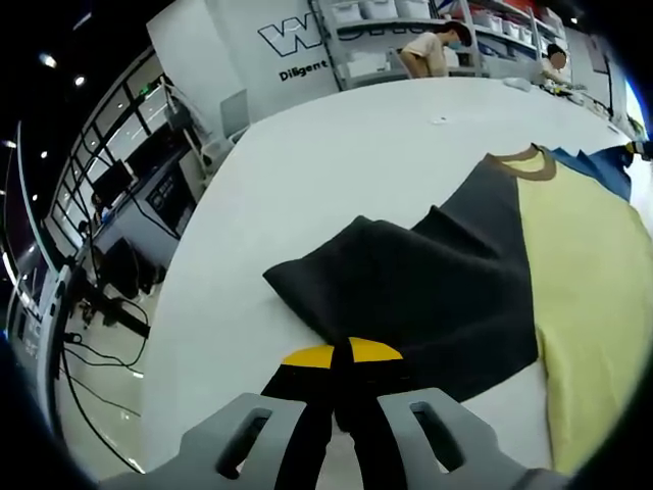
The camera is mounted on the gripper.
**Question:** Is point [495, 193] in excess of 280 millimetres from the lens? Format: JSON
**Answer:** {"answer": false}

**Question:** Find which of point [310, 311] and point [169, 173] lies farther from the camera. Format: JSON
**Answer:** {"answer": "point [169, 173]"}

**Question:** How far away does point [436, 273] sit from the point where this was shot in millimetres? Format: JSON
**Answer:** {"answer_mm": 128}

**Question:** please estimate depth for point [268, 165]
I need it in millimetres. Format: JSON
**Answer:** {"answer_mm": 351}

